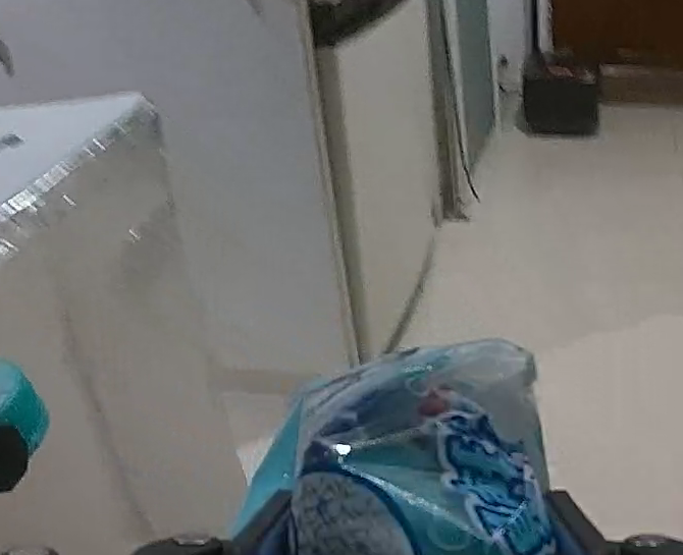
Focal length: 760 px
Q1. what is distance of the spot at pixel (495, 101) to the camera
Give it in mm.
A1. That's 2395 mm.

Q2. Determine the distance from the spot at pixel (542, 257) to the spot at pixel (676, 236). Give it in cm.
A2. 35.5 cm or so.

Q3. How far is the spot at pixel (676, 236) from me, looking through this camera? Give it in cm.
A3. 173.0 cm or so.

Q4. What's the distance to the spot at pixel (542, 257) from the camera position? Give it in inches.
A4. About 67.6 in from the camera.

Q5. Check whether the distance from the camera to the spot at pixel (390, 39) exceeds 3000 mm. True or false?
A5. False

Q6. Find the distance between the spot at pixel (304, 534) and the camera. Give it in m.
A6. Somewhere near 0.115 m.

